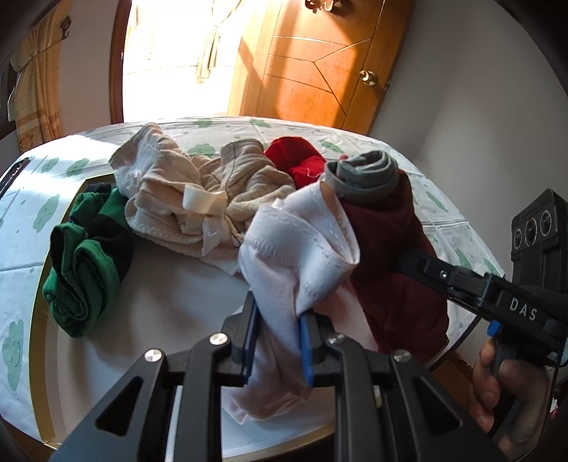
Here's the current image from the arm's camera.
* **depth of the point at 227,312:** 13.8 centimetres.
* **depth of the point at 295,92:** 81.9 centimetres.
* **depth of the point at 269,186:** 16.7 centimetres.
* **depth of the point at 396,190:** 10.0 centimetres.
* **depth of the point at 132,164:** 14.0 centimetres.
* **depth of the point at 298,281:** 9.6 centimetres.
